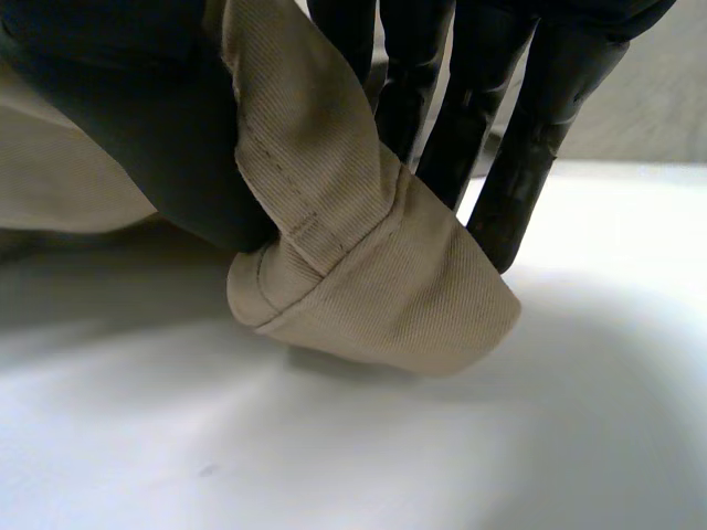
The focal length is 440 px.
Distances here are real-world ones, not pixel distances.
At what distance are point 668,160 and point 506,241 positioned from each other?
491mm

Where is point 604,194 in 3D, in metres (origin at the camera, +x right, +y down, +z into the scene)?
(0.191, -0.050, 0.324)

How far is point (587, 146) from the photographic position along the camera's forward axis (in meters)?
0.539

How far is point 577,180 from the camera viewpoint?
0.393m

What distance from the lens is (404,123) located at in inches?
5.06

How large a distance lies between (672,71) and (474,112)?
0.484 meters

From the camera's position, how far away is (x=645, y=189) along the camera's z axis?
0.338m

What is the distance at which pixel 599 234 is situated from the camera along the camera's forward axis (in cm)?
22.8

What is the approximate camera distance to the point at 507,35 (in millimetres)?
105

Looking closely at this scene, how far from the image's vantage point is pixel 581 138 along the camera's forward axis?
21.28 inches

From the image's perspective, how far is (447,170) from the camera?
0.127 m

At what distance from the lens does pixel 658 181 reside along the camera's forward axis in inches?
14.62

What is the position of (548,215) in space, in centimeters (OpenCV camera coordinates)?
(12.5, -2.9, 27.3)

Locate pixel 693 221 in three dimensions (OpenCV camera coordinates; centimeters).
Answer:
(19.6, -2.3, 24.5)

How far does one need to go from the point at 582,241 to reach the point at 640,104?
38.0cm
